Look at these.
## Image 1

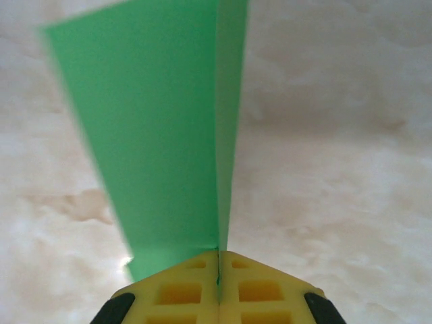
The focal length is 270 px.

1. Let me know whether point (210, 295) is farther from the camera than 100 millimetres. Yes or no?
No
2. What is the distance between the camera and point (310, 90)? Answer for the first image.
Roughly 167 millimetres
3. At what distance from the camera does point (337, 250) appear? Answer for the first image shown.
Roughly 173 millimetres
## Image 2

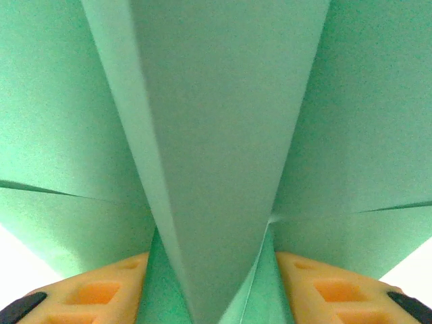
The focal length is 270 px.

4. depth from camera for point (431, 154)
Roughly 70 millimetres
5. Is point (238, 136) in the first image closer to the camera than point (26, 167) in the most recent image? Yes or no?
No
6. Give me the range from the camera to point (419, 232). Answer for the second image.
Roughly 81 millimetres
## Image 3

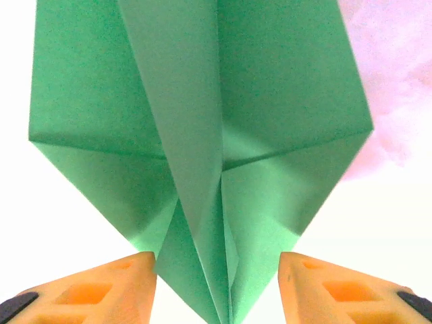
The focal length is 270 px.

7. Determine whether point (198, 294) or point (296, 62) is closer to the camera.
Point (296, 62)
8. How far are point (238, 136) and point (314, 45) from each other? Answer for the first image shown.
Roughly 73 millimetres
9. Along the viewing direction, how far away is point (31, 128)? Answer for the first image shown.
Roughly 209 millimetres
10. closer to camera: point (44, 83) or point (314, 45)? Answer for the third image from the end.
Point (314, 45)
